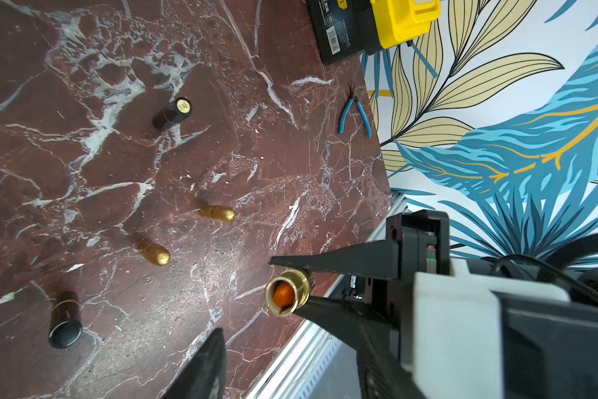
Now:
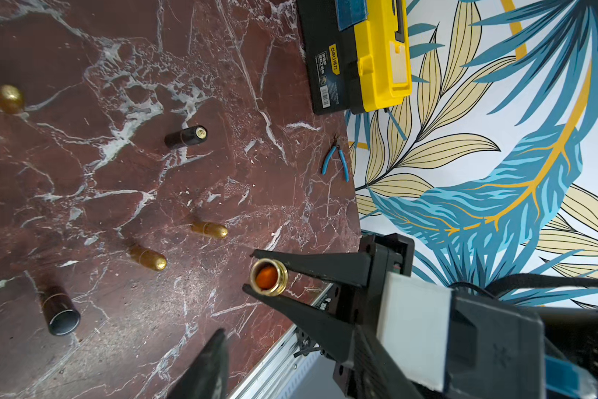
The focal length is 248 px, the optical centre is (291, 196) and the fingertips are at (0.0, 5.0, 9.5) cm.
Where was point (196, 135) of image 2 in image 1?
[178, 109]
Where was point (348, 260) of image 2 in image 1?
[373, 251]
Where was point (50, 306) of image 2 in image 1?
[56, 315]
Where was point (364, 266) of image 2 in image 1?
[392, 255]
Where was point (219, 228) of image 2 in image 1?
[226, 212]
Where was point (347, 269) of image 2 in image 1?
[373, 264]
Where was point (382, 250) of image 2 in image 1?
[411, 233]
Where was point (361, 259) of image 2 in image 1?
[388, 248]
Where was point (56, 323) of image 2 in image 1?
[56, 336]
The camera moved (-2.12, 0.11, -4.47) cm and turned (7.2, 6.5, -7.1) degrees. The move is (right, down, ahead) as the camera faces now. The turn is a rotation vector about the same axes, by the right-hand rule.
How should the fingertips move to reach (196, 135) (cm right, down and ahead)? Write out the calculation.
Same point in image 1: (178, 109)
Lens distortion: small
Without the rotation = (178, 109) rotated by (-7.2, -6.5, 7.1) degrees = (158, 124)
Parallax in x = 158 − 196 = -38 px
Pixels from centre = 158 − 291 = -133 px
Depth = (focal length × move right − pixels from centre × move ahead) ÷ parallax = (248 × (-2.12) − (-133) × (-4.47)) ÷ (-38) = (-525.76 − 594.51) ÷ (-38) = -1120.27 ÷ (-38) = 29.5 cm
Right of the camera ≈ -11.4 cm
Down from the camera ≈ -6.9 cm
Offset = (right, down, depth) − fingertips = (-11.4, -6.9, 29.5) − (0.0, 5.0, 9.5) = (-11.4, -11.9, 20.0) cm
Is that point where the fingertips would close? no
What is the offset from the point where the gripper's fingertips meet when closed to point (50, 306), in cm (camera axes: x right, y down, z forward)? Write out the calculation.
Same point in image 1: (56, 315)
Lens distortion: small
Without the rotation = (56, 315) rotated by (-7.2, -6.5, 7.1) degrees = (-44, 337)
Parallax in x = -44 − 50 = -94 px
Pixels from centre = -44 − 291 = -335 px
Depth = (focal length × move right − pixels from centre × move ahead) ÷ parallax = (248 × (-2.12) − (-335) × (-4.47)) ÷ (-94) = (-525.76 − 1497.45) ÷ (-94) = -2023.21 ÷ (-94) = 21.5 cm
Right of the camera ≈ -21.1 cm
Down from the camera ≈ 9.0 cm
Offset = (right, down, depth) − fingertips = (-21.1, 9.0, 21.5) − (0.0, 5.0, 9.5) = (-21.1, 4.0, 12.0) cm
Is that point where the fingertips would close? no
